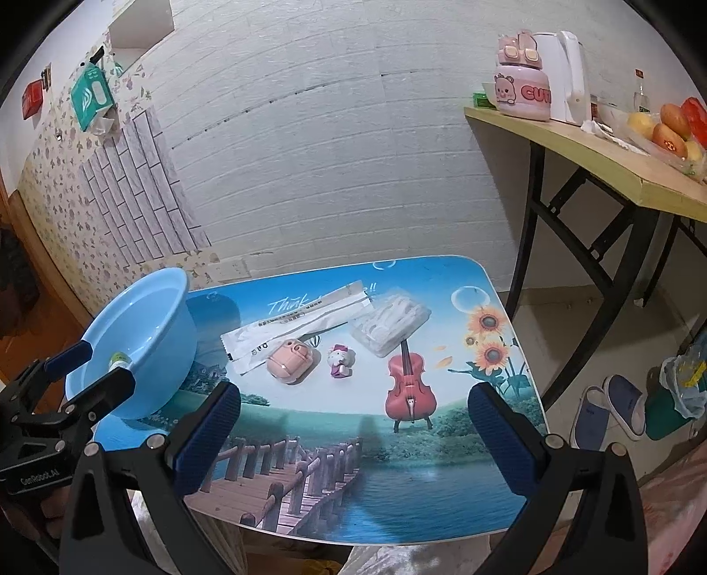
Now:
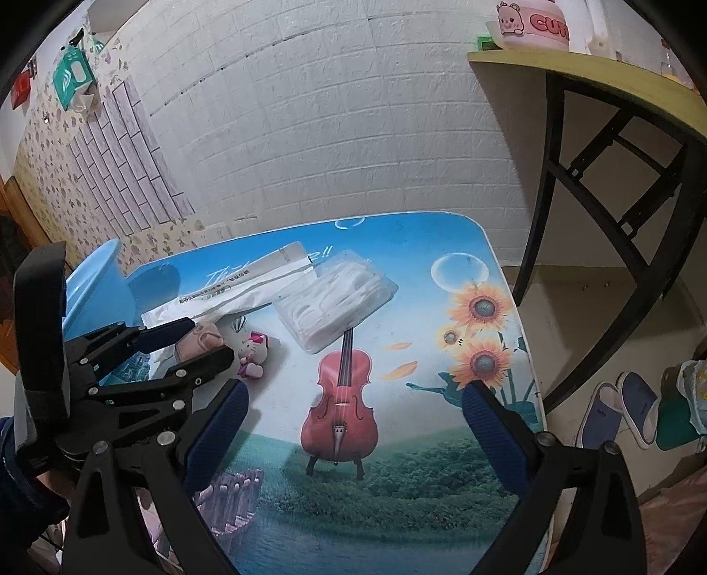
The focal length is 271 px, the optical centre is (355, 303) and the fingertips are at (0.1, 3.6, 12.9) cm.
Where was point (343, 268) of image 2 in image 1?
[395, 299]
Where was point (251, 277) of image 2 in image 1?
[322, 306]
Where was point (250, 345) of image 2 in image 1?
[340, 353]
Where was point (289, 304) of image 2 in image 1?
[362, 324]
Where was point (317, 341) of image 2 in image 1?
[386, 348]
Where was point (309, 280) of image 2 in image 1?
[367, 307]
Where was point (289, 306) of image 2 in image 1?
[362, 326]
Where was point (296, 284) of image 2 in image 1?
[359, 311]
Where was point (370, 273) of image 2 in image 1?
[413, 302]
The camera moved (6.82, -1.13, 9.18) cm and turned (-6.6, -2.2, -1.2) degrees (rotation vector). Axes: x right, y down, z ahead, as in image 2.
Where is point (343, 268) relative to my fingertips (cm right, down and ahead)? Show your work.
Same point in image 1: (395, 299)
Lens distortion: small
Without the rotation = (395, 299) rotated by (6.6, 2.2, 1.2) degrees = (406, 268)
Shift in x = 406 - 343 = 63 px
Pixels from centre = 406 - 355 = 51 px
Depth = (focal length × move right - pixels from centre × move ahead) / shift = (271 × 6.82 - 51 × 9.18) / 63 = (1848.22 - 468.18) / 63 = 1380.04 / 63 = 21.9 cm
Right of the camera = (x - centre x) × depth / focal length = (343 - 355) × 21.9 / 271 = -1.0 cm
Down from the camera = (y - centre y) × depth / focal length = (268 - 303) × 21.9 / 271 = -2.8 cm
From the fingertips = (right, down, depth) - fingertips = (-1.0, -2.8, 21.9) - (0.1, 3.6, 12.9) = (-1.1, -6.4, 9.0) cm
Is that point where the fingertips would close? no
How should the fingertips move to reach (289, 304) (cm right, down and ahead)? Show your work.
Same point in image 1: (362, 324)
Lens distortion: small
Without the rotation = (362, 324) rotated by (6.6, 2.2, 1.2) degrees = (372, 293)
Shift in x = 372 - 289 = 83 px
Pixels from centre = 372 - 355 = 17 px
Depth = (focal length × move right - pixels from centre × move ahead) / shift = (271 × 6.82 - 17 × 9.18) / 83 = (1848.22 - 156.06) / 83 = 1692.16 / 83 = 20.4 cm
Right of the camera = (x - centre x) × depth / focal length = (289 - 355) × 20.4 / 271 = -5.0 cm
Down from the camera = (y - centre y) × depth / focal length = (304 - 303) × 20.4 / 271 = 0.1 cm
From the fingertips = (right, down, depth) - fingertips = (-5.0, 0.1, 20.4) - (0.1, 3.6, 12.9) = (-5.1, -3.5, 7.5) cm
Is that point where the fingertips would close? no
